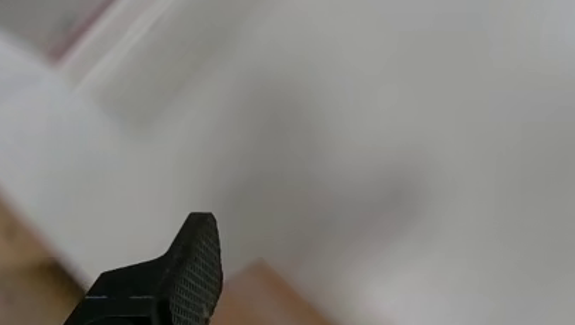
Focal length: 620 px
sensor-to-point (523, 287) distance (cm) = 38.9
estimated depth of point (195, 44) (cm) = 41.6
range to point (458, 75) (cm) = 41.0
est. distance point (449, 36) to point (141, 160) (cm) = 22.0
